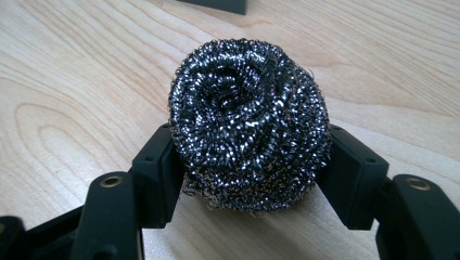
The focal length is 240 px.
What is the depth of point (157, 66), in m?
0.135
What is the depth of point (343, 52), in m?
0.134
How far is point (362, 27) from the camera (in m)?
0.141
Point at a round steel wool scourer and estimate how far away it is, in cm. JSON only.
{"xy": [251, 143], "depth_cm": 6.2}
